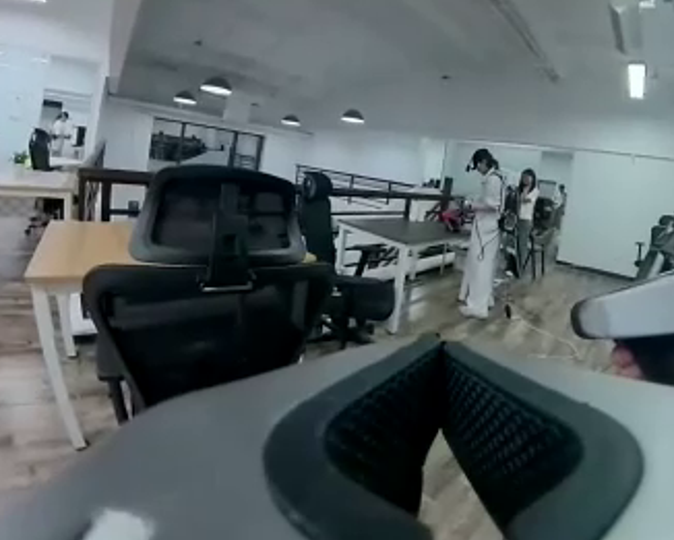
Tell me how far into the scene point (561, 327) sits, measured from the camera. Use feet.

around 8.2 feet

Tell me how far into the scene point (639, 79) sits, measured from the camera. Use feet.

around 6.6 feet

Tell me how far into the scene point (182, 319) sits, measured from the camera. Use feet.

around 2.2 feet

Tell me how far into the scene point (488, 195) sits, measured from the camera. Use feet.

around 8.0 feet

